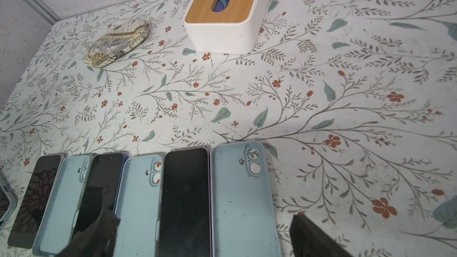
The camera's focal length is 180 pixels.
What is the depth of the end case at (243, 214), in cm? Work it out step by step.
Actual size ≈ 7.6 cm
Edge pixels: (212, 216), (274, 214)
Apparent size = √((274 − 212)² + (216 − 214)²) = 62 px
Depth = focal length × actual size ÷ apparent size = 180 × 7.6 ÷ 62 = 22.1 cm
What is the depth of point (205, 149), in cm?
26.1
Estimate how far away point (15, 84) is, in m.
0.596
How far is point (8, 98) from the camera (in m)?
0.581
